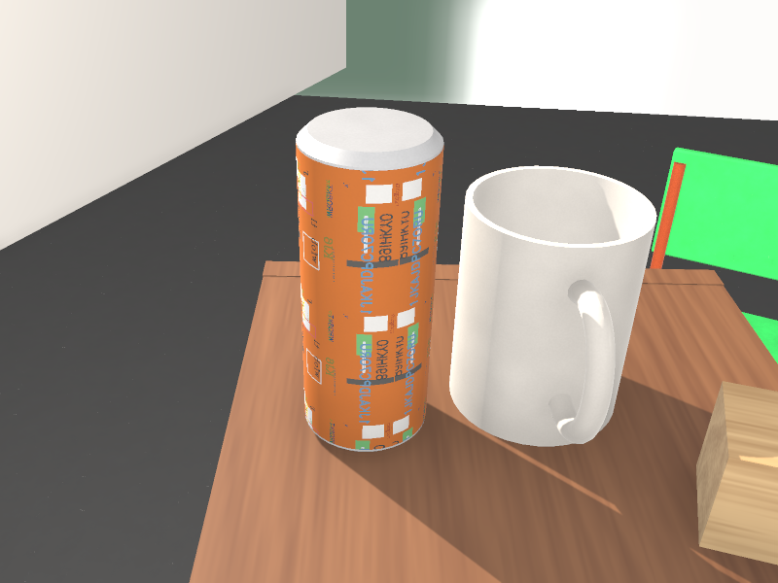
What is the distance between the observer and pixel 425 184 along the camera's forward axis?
281mm

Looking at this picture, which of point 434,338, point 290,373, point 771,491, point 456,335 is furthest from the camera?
point 434,338

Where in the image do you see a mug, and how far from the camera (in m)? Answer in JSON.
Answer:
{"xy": [541, 298], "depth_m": 0.309}

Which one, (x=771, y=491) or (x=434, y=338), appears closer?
(x=771, y=491)

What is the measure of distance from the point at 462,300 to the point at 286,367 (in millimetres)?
98

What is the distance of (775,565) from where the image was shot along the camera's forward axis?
11.64 inches

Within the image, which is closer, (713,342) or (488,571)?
(488,571)

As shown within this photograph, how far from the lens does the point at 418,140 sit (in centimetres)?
28.0

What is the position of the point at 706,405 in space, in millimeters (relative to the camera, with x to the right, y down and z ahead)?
(146, 53, 373)

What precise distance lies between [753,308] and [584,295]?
114.17 inches

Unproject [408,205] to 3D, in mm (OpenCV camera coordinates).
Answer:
(7, -30, 280)

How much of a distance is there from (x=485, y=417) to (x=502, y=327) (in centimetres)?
4.8

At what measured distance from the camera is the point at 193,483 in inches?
82.86

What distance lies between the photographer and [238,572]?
28.6cm

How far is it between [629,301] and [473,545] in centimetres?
11.3

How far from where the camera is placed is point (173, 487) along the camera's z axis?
2091 mm

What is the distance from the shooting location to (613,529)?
1.011 ft

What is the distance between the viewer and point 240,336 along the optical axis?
267.3 centimetres
